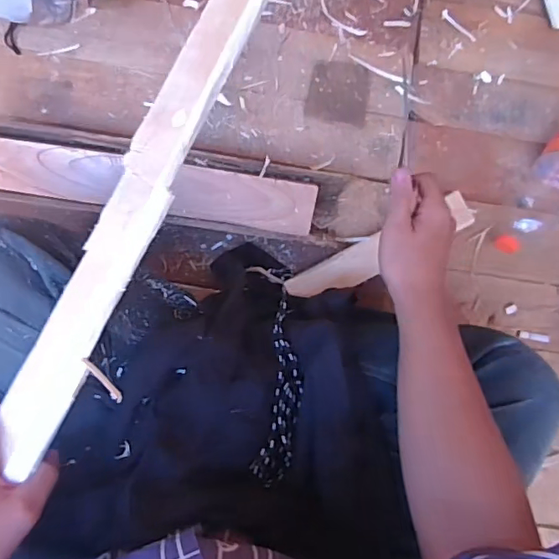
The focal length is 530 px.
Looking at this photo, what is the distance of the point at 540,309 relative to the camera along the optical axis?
73.8 cm

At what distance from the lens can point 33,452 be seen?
1.168 ft

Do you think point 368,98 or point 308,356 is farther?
point 368,98

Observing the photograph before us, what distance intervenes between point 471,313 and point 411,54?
350 millimetres

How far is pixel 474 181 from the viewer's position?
73.3 cm

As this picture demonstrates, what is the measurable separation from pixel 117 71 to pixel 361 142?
328mm

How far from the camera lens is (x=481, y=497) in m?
0.406

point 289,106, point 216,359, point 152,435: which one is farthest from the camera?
point 289,106

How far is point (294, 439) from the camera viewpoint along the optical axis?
0.487 meters

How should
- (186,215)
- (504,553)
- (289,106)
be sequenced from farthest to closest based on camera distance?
(289,106)
(186,215)
(504,553)

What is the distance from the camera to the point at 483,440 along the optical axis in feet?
1.396

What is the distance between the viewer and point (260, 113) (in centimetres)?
69.5

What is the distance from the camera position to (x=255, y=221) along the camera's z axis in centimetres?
62.3

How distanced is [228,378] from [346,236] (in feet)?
1.006

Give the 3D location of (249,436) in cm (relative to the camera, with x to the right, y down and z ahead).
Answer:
(-2.8, 13.8, 46.1)

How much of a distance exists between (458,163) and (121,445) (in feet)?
1.843

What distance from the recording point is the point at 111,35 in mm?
671

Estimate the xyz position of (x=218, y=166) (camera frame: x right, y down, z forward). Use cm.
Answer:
(-7.3, -13.2, 62.1)

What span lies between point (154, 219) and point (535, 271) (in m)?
0.559

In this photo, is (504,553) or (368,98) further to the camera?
(368,98)

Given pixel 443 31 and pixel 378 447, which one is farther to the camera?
pixel 443 31

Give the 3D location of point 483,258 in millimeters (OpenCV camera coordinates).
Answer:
(263, -26, 722)

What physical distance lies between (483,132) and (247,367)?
1.573 feet
